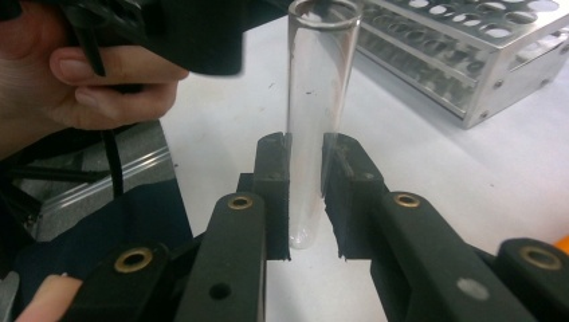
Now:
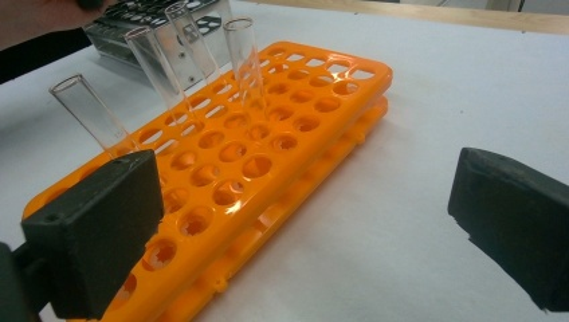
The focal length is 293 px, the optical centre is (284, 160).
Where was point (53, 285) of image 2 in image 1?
on the gripper
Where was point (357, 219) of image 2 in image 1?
out of view
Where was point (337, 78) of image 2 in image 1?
out of view
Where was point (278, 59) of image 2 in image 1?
out of view
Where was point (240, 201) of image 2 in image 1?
out of view
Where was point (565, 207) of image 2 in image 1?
on the gripper
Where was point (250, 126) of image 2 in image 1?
out of view
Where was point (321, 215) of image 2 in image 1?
out of view
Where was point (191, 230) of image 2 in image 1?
out of view
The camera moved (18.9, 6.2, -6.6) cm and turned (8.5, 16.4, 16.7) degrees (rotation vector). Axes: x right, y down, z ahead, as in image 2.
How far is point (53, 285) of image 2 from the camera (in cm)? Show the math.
In image 1: it moves with the camera, so can't triangulate
Estimated depth ~ 5.7 cm
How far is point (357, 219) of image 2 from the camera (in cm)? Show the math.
In image 1: out of view, so can't triangulate
Estimated depth ~ 18.8 cm
